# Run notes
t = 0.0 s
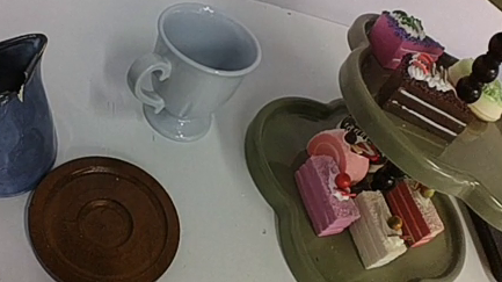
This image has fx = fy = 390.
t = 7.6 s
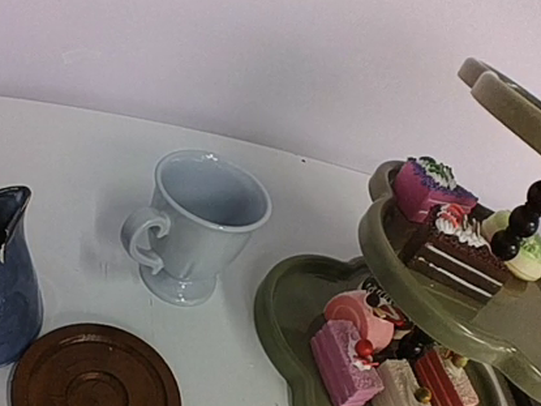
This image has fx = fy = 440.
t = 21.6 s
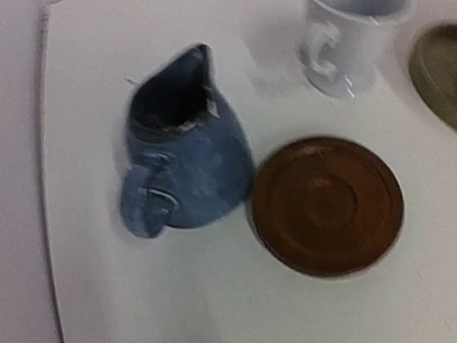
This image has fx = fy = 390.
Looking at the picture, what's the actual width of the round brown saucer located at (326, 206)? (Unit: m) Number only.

0.110

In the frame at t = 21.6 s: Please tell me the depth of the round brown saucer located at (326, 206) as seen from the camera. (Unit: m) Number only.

0.272

